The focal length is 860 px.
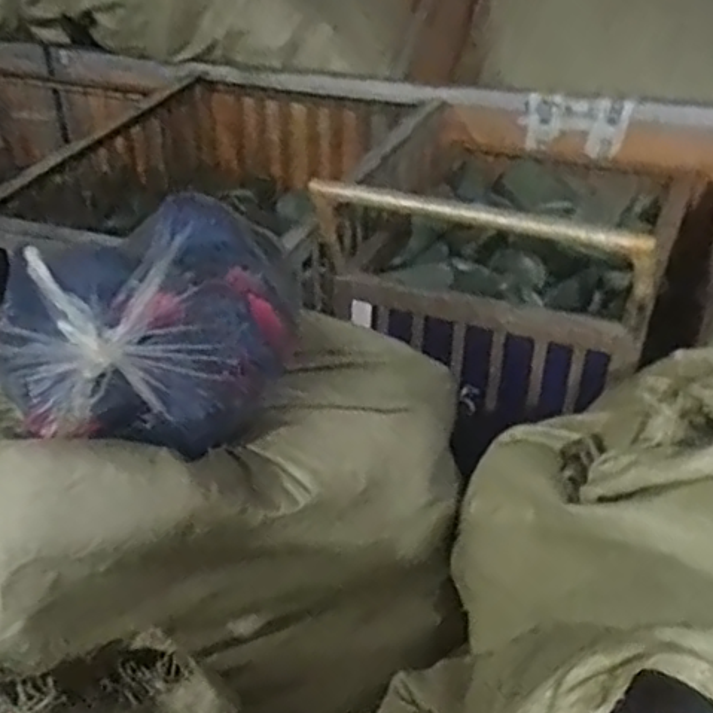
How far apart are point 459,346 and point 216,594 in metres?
0.62

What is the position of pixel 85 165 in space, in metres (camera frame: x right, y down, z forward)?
(-0.567, -0.391, 1.851)

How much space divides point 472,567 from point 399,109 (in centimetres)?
121.5

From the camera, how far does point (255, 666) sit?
3.318ft

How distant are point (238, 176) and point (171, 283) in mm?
1174

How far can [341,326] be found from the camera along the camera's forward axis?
4.360 feet

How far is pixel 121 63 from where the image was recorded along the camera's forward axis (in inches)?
84.69

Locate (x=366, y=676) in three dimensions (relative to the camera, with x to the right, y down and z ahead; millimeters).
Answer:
(14, 421, 1092)

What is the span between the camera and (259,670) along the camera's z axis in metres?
1.01

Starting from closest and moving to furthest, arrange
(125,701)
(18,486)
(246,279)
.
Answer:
(125,701) → (18,486) → (246,279)

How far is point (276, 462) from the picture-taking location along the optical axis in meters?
1.04

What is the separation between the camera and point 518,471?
104.8cm

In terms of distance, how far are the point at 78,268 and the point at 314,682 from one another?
58.1 cm

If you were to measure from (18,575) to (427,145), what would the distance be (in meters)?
1.26

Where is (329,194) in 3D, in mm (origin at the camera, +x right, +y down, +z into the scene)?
(-42, -241, 1355)

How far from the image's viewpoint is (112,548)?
922 mm

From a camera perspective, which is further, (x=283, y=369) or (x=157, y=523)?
(x=283, y=369)

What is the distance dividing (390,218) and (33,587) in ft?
3.01

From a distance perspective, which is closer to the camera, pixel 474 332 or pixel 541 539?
pixel 541 539

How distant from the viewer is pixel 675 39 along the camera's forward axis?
1906 millimetres

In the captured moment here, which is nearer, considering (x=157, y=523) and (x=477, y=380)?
(x=157, y=523)

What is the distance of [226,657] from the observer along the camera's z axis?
994mm

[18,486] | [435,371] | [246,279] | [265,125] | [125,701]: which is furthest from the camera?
[265,125]
